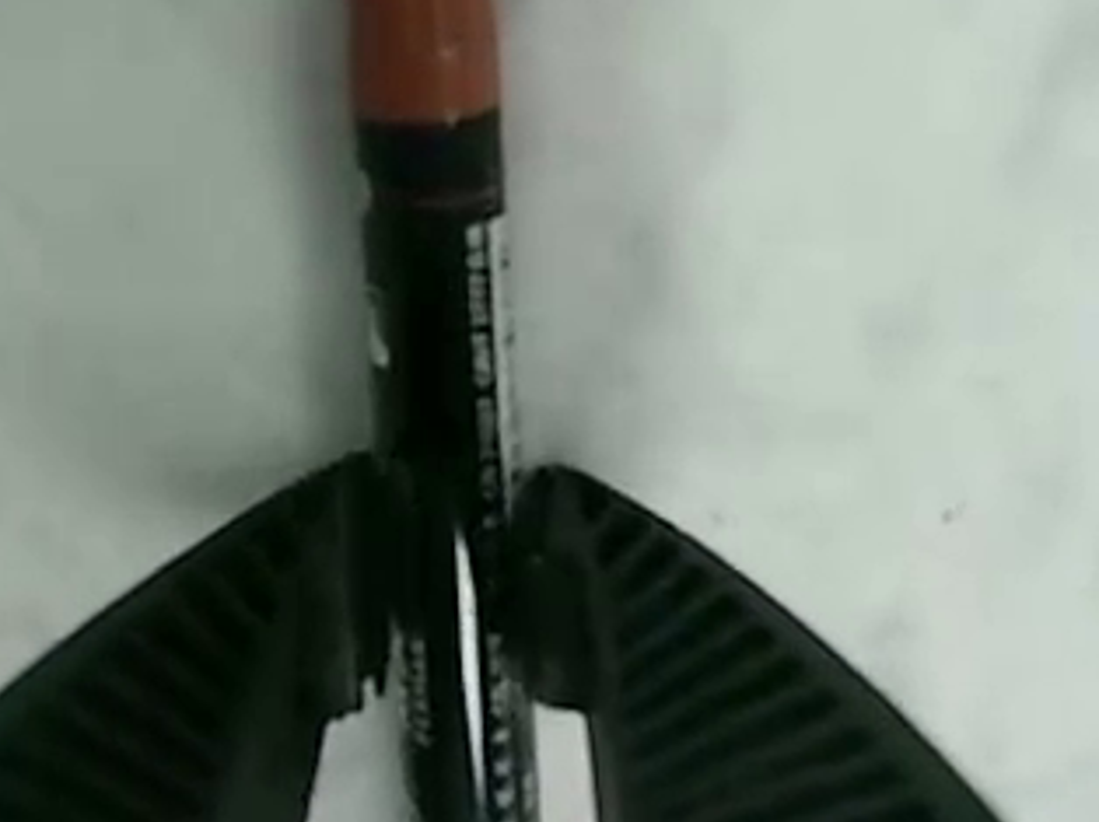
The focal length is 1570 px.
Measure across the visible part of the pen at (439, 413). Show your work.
Actual span ≈ 1.1 cm
Endpoints: (377, 417), (514, 410)
Span in the image = √((514 - 377)² + (417 - 410)²) = 137 px
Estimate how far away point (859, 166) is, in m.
0.132
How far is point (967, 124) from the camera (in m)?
0.131
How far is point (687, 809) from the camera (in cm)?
9.6
